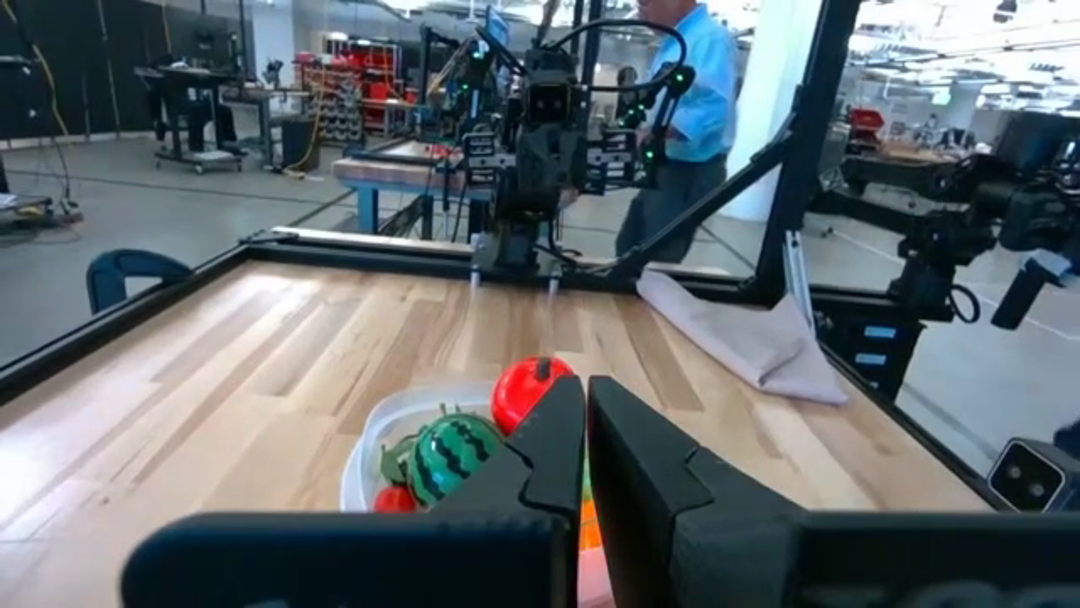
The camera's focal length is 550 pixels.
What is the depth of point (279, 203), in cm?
427.5
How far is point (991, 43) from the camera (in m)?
3.559
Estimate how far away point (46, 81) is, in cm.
393.5
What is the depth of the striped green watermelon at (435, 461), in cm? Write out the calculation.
Real span ≈ 5.5 cm
Opposite edges: (408, 485), (485, 419)
Span in the image = sqrt((485 - 408)^2 + (485 - 419)^2) = 101 px
Depth = focal length * real span / span in the image = 550 * 5.5 / 101 = 30.0 cm
